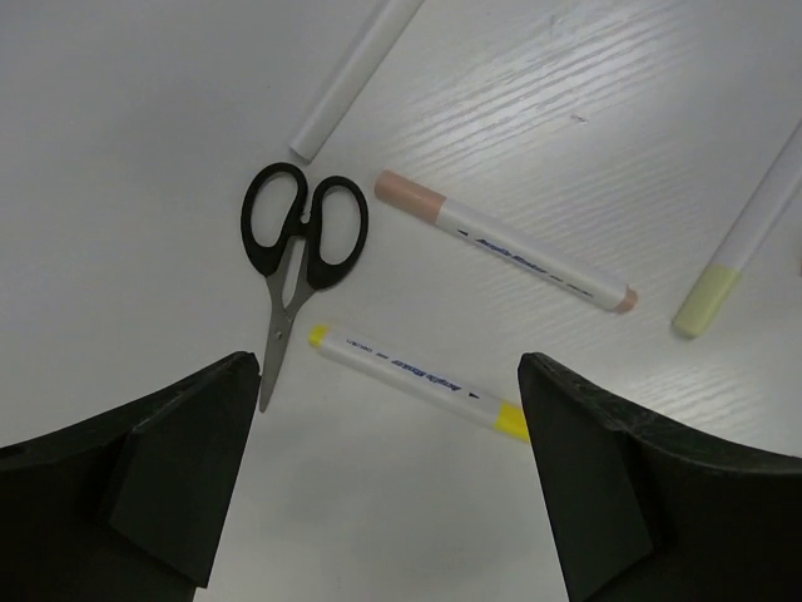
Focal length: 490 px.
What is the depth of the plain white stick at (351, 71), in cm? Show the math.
Real size ≈ 1.3 cm
Edge pixels: (341, 64), (366, 82)
Size in the image = √((366 − 341)² + (82 − 64)²) = 31 px
Distance from the camera = focal length × real size ÷ size in the image = 490 × 1.3 ÷ 31 = 20.5 cm
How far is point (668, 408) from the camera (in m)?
0.215
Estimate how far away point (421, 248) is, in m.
0.217
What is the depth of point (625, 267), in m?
0.210
